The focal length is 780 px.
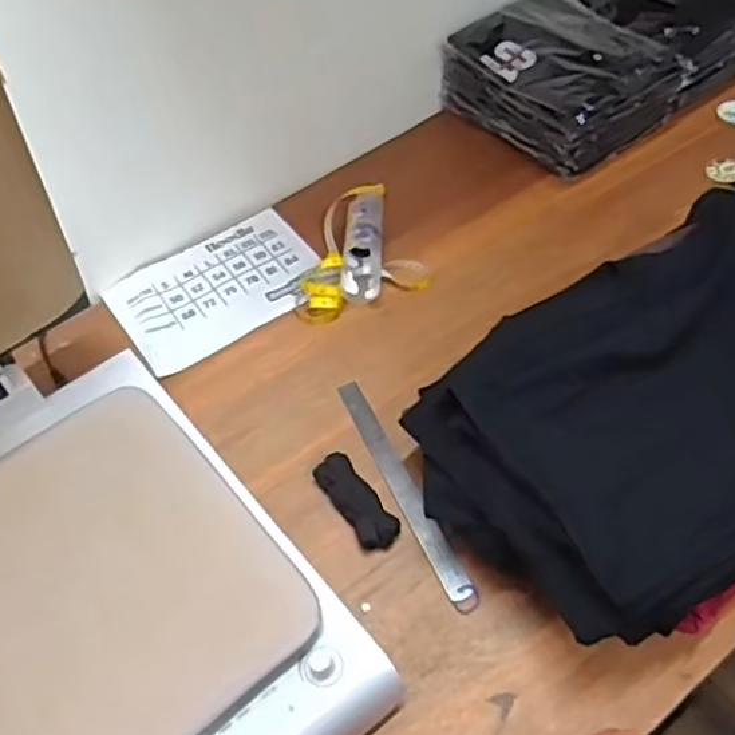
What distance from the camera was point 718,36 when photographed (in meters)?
1.243

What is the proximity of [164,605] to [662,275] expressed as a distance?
645mm

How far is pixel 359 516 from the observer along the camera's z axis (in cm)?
88.3

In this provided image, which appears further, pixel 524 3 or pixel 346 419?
pixel 524 3

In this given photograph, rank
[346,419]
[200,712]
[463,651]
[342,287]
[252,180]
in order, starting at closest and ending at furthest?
1. [200,712]
2. [463,651]
3. [346,419]
4. [342,287]
5. [252,180]

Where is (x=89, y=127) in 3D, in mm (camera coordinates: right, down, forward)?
(-390, -335, 1113)

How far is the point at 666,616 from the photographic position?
738 millimetres

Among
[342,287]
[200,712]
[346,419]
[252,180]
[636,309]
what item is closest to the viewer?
[200,712]

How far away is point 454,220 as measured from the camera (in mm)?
1210

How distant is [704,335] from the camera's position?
2.757ft

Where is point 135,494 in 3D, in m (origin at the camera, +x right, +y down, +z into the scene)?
(-0.240, 0.132, 0.806)

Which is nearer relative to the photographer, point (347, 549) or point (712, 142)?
point (347, 549)

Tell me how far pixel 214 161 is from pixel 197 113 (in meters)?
0.072

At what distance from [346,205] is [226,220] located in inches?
7.49

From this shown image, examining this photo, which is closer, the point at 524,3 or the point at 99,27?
the point at 99,27

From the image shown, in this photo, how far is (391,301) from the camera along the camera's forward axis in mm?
1106

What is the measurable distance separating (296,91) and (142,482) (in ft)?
2.196

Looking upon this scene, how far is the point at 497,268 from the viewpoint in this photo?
3.747ft

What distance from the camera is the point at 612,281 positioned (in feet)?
2.965

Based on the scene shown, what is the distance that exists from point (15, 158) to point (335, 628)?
0.523 meters

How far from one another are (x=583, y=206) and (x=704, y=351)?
44.4cm

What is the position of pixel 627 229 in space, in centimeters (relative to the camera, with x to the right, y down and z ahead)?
(38.5, -20.4, 116.3)

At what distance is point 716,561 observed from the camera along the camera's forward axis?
0.787 meters
